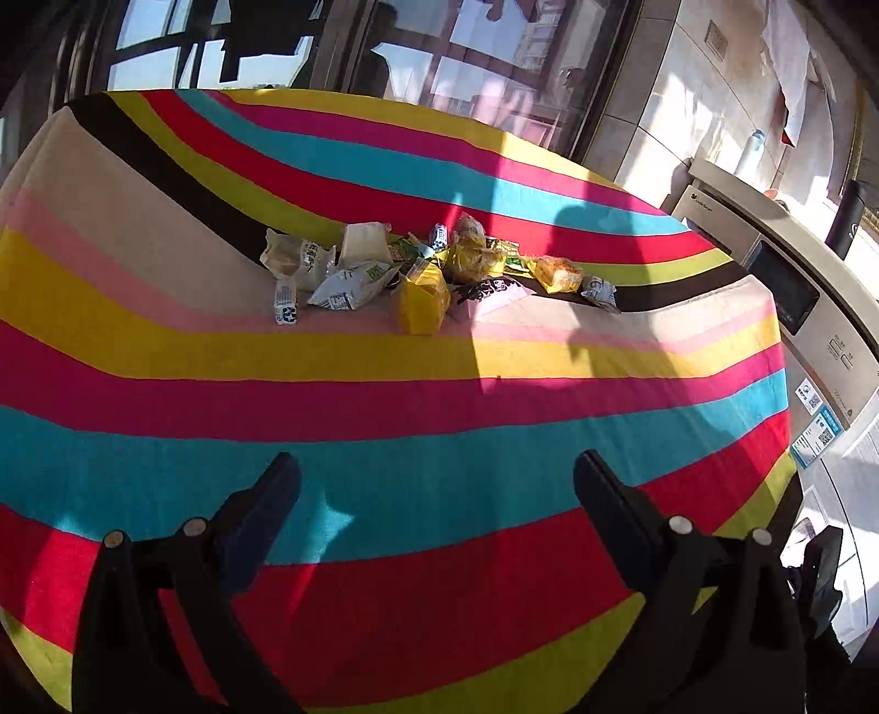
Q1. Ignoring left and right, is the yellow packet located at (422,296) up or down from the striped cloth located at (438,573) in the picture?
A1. up

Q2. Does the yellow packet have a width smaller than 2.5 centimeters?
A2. No

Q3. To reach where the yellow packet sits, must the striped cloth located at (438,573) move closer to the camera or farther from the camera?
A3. farther

